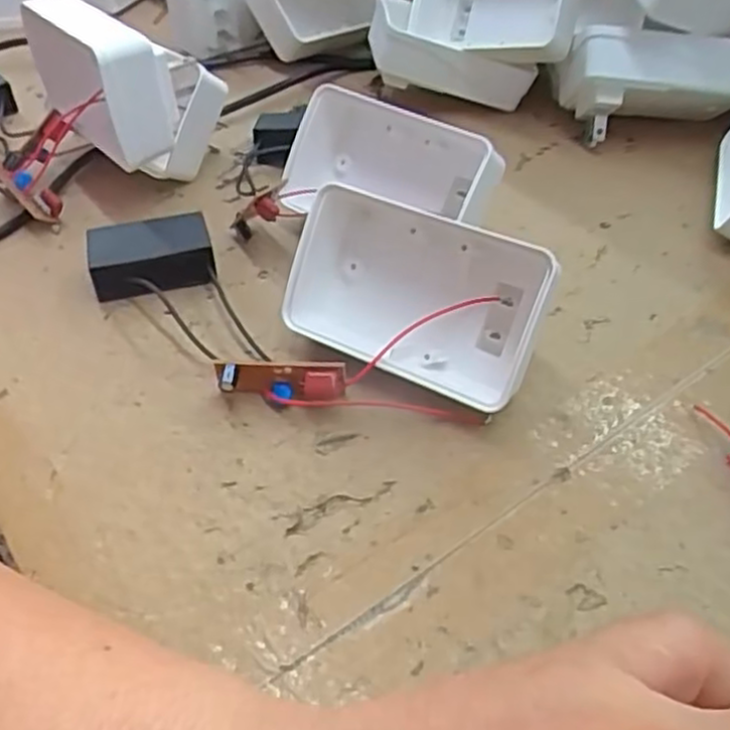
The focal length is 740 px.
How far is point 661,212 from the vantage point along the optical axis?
1.113 feet

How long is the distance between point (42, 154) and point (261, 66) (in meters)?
0.164

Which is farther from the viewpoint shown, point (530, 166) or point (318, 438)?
point (530, 166)

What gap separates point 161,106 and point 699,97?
0.864 ft

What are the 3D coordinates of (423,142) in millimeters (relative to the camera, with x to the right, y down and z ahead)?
(24, -93, 308)

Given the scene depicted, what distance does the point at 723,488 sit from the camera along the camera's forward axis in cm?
23.6

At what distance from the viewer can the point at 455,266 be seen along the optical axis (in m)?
0.261

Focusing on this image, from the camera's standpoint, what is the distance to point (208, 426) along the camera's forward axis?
10.03 inches

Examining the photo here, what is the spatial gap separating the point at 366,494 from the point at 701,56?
28.0cm

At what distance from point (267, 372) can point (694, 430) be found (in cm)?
14.8

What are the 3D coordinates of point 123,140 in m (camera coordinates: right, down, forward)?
(-0.105, -0.098, 0.321)

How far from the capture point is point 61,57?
12.92 inches

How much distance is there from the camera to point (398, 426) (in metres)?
0.253

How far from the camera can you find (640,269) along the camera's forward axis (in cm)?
31.2

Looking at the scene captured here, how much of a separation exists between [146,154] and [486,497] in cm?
21.4

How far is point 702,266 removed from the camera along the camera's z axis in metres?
0.315

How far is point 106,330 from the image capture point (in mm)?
290

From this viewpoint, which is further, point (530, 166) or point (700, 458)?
point (530, 166)

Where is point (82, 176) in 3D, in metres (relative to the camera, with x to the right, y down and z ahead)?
(-0.144, -0.096, 0.375)

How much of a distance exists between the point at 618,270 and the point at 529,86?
0.148 meters

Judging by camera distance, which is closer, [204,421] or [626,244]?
[204,421]

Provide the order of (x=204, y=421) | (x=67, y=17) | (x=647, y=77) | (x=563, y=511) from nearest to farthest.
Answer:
(x=563, y=511)
(x=204, y=421)
(x=67, y=17)
(x=647, y=77)

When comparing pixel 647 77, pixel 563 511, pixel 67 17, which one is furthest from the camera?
pixel 647 77
